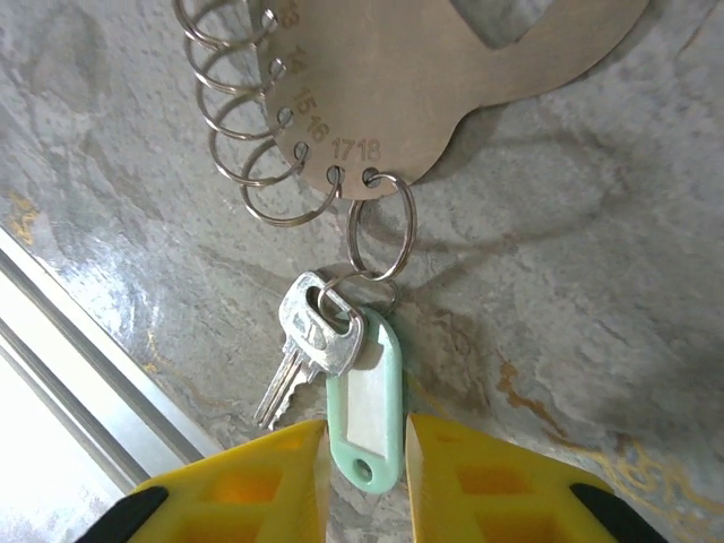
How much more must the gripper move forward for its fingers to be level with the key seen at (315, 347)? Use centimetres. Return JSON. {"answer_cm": 2.4}
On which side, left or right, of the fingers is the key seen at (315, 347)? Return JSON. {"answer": "left"}
